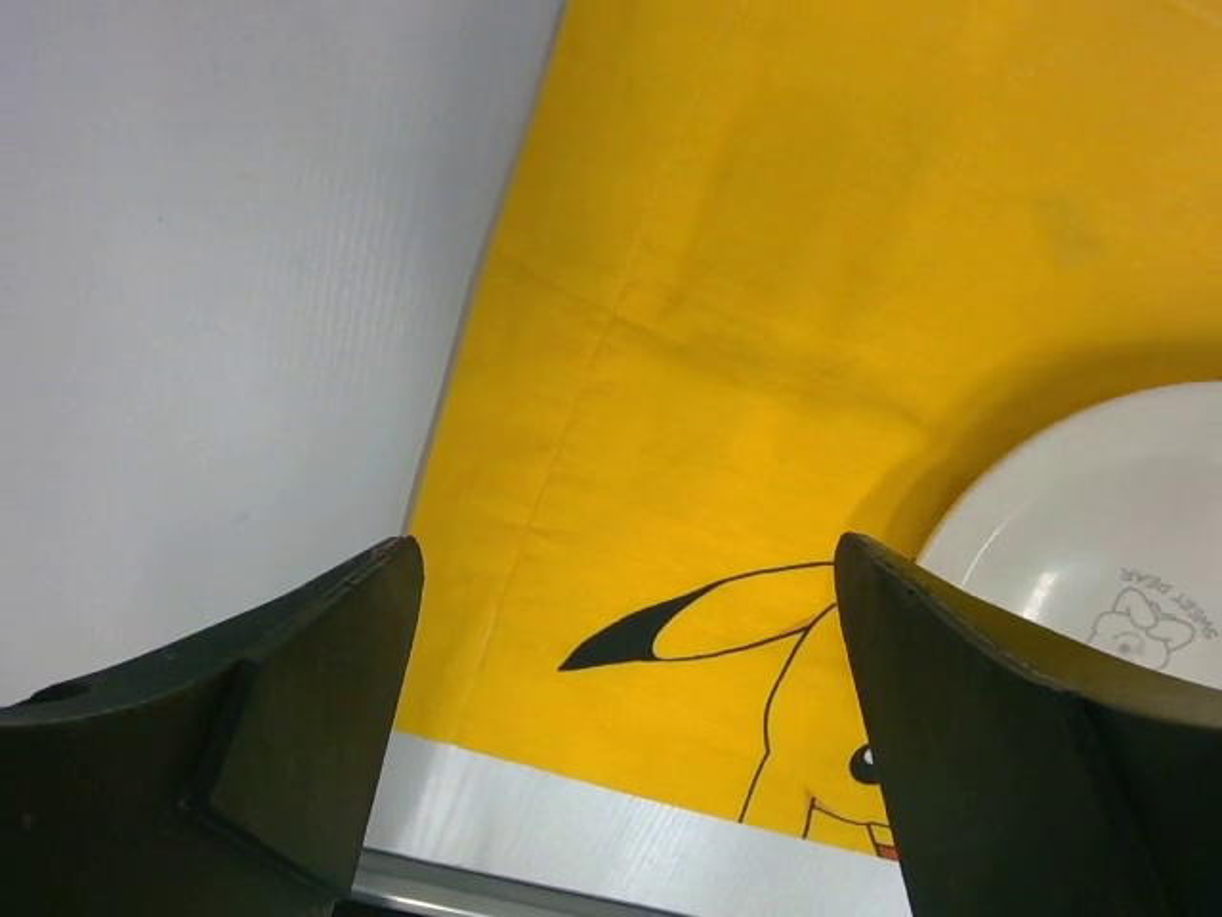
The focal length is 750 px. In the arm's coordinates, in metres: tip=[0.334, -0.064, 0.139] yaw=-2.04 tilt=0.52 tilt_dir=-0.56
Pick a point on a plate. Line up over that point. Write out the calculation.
Plate: pixel (1089, 533)
Spot straight below the gripper: (611, 397)
Gap right in the picture ≈ 0.178 m
Gap up in the picture ≈ -0.055 m
Picture right, in the arm's axes = (cos(yaw), sin(yaw)) = (cos(-2.04), sin(-2.04)) = (-0.452, -0.892)
Picture up, in the arm's axes = (-sin(yaw), cos(yaw)) = (0.892, -0.452)
Move = gap right × picture right + gap up × picture up = 0.178 × (-0.452, -0.892) + (-0.055) × (0.892, -0.452) = (-0.130, -0.134) m
Target = tip + move = (0.334, -0.064) + (-0.130, -0.134) = (0.204, -0.198) m
Length of the move = √((-0.130)² + (-0.134)²) = 0.187 m
Lined up already (within 0.02 m)? 0.187 ≥ 0.02, so no
